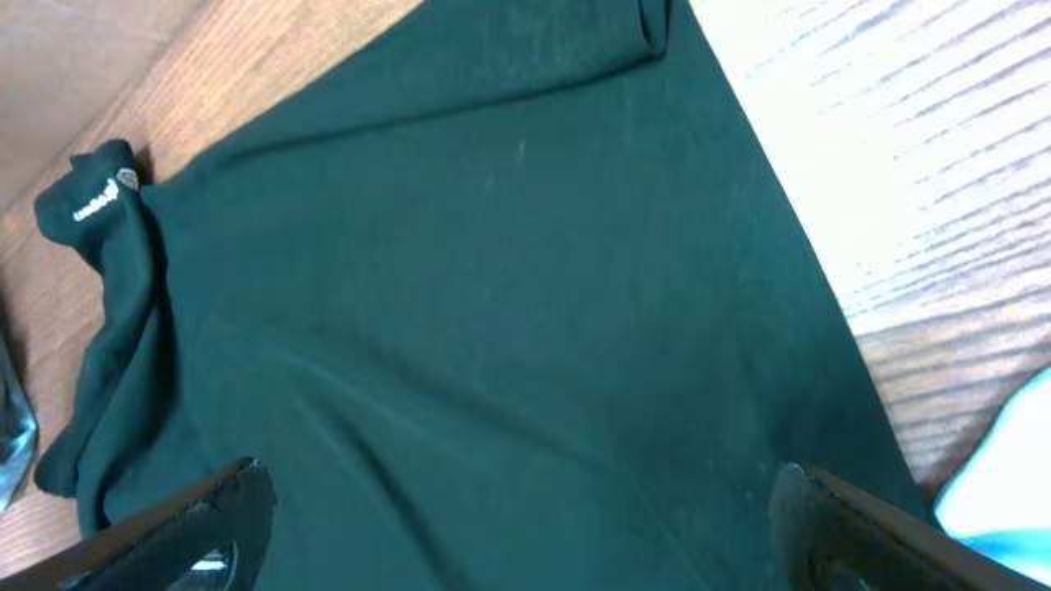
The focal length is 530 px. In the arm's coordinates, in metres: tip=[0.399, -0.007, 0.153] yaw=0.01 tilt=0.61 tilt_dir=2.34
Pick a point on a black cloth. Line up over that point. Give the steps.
Black cloth: at (472, 302)
Where the gripper would land: (676, 370)
Gap right in the image ≈ -0.109 m
Gap up in the image ≈ 0.029 m
Image right, in the arm's axes = (cos(yaw), sin(yaw)) = (cos(0.01), sin(0.01)) = (1.000, 0.010)
Image up, in the arm's axes = (-sin(yaw), cos(yaw)) = (-0.010, 1.000)
Move = gap right × image right + gap up × image up = -0.109 × (1.000, 0.010) + 0.029 × (-0.010, 1.000) = (-0.109, 0.028) m
Target = tip + move = (0.399, -0.007) + (-0.109, 0.028) = (0.290, 0.021) m
Length of the move = √((-0.109)² + 0.028²) = 0.113 m
Lined up to begin with (within 0.02 m)? 0.113 ≥ 0.02, so no
